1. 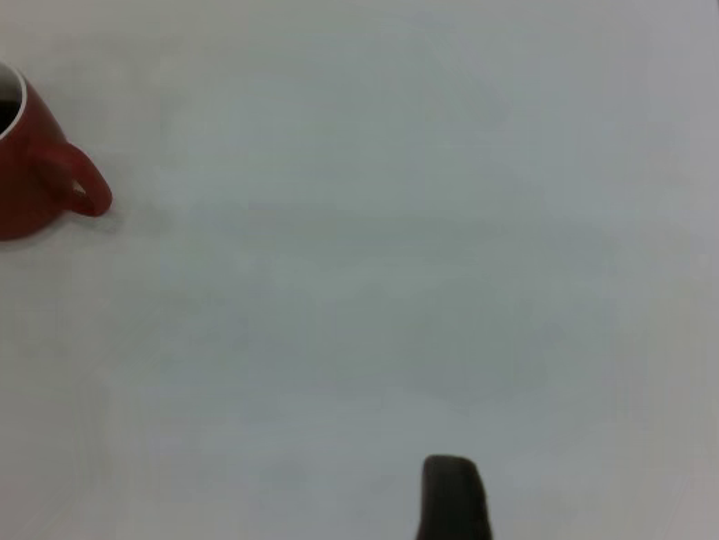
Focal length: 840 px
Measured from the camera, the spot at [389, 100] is 61.9 cm away.
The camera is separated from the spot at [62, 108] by 60.1 cm.
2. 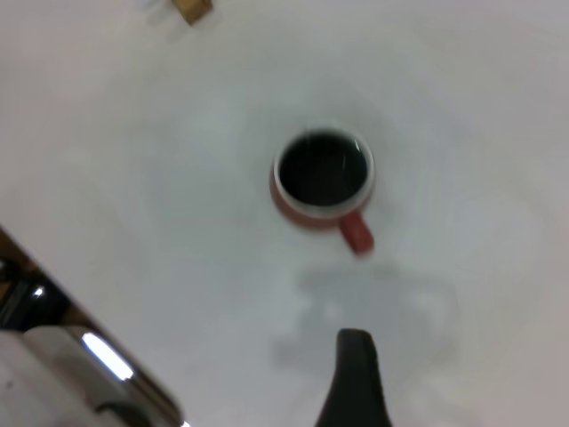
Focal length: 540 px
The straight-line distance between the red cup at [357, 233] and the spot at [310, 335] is 11.1 cm.
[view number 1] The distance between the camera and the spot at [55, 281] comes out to 53.4 cm.
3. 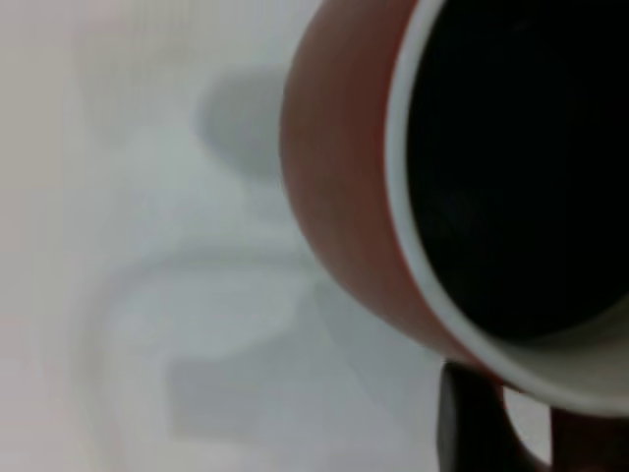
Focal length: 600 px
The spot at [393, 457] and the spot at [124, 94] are 14.3 cm apart.
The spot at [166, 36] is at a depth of 16.8 cm.
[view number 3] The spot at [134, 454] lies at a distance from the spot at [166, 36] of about 12.6 cm.
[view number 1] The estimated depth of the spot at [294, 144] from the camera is 59.5 cm.
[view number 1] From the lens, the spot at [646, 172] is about 59.6 cm away.
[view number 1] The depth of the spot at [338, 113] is 61.0 cm.
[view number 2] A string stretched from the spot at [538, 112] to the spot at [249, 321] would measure 34.9 cm.
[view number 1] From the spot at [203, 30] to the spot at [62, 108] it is 12.4 cm.
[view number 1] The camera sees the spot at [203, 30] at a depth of 64.6 cm.
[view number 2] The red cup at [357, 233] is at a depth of 47.7 cm.
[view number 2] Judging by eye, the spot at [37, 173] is 54.5 cm from the camera.
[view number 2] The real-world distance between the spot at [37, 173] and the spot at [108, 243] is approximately 10.2 cm.
